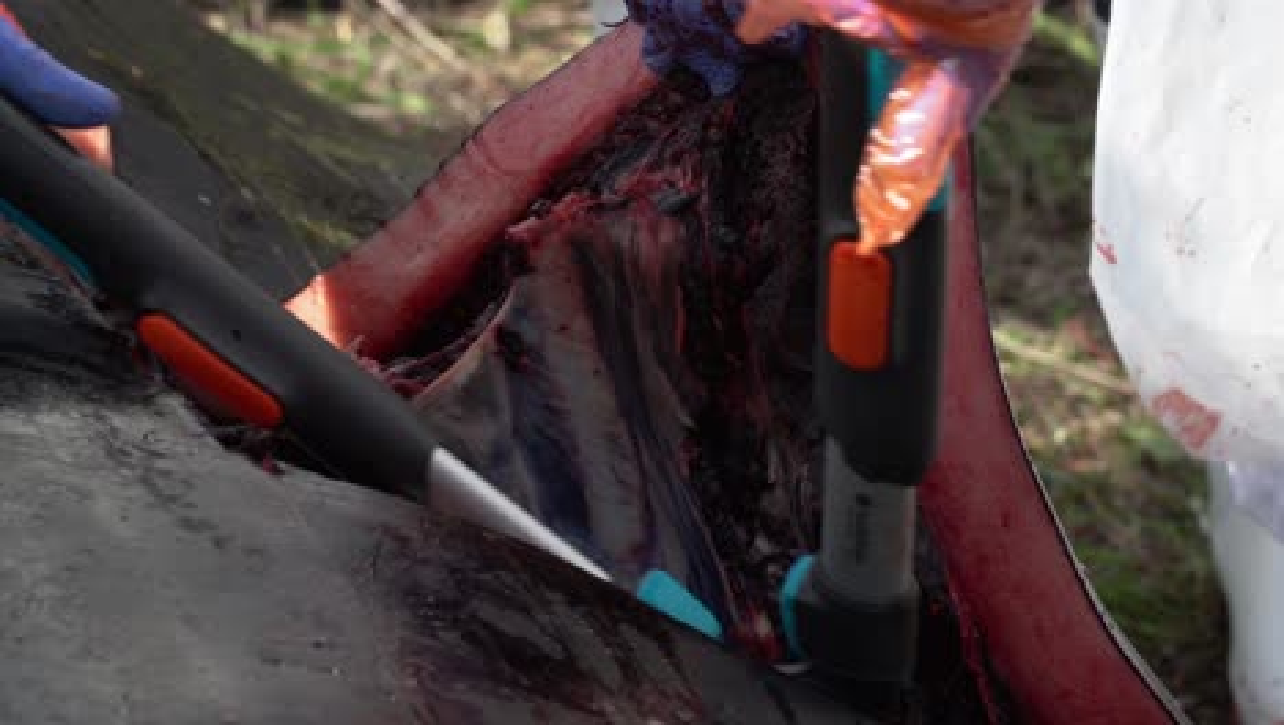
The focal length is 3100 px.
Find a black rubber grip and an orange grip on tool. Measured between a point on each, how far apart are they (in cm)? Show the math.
Black rubber grip: at (914, 325), depth ≈ 104.6 cm
Orange grip on tool: at (209, 372), depth ≈ 118.0 cm
Difference in the image plane ≈ 25.7 cm
Depth difference = 118.0 - 104.6 = 13.4 cm
Distance = √(difference in the image plane² + depth difference²) = √(25.7² + 13.4²) = 29.0 cm
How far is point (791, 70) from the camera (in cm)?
127.7
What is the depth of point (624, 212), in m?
1.29
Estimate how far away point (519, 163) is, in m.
1.36
